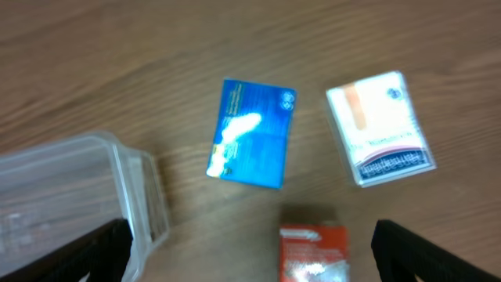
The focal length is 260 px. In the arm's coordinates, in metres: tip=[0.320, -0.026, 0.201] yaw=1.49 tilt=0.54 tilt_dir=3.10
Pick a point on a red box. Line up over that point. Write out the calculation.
Red box: at (314, 244)
Where the gripper would land: (253, 188)
Error right in the picture ≈ 0.062 m
Error up in the picture ≈ -0.053 m
Picture right, in the arm's axes = (cos(yaw), sin(yaw)) = (cos(1.49), sin(1.49)) = (0.081, 0.997)
Picture up, in the arm's axes = (-sin(yaw), cos(yaw)) = (-0.997, 0.081)
Move = error right × picture right + error up × picture up = 0.062 × (0.081, 0.997) + (-0.053) × (-0.997, 0.081) = (0.058, 0.058) m
New position = tip + move = (0.320, -0.026) + (0.058, 0.058) = (0.378, 0.032) m
Distance to move = √(0.058² + 0.058²) = 0.082 m
Lined up before moving (within 0.02 m)? 0.082 ≥ 0.02, so no
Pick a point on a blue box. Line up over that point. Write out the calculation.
Blue box: at (249, 147)
Where the gripper would land: (253, 188)
Error right in the picture ≈ -0.005 m
Error up in the picture ≈ 0.047 m
Picture right, in the arm's axes = (cos(yaw), sin(yaw)) = (cos(1.49), sin(1.49)) = (0.081, 0.997)
Picture up, in the arm's axes = (-sin(yaw), cos(yaw)) = (-0.997, 0.081)
Move = error right × picture right + error up × picture up = -0.005 × (0.081, 0.997) + 0.047 × (-0.997, 0.081) = (-0.047, -0.001) m
New position = tip + move = (0.320, -0.026) + (-0.047, -0.001) = (0.273, -0.027) m
Distance to move = √((-0.047)² + (-0.001)²) = 0.047 m
Lined up before moving (within 0.02 m)? 0.047 ≥ 0.02, so no
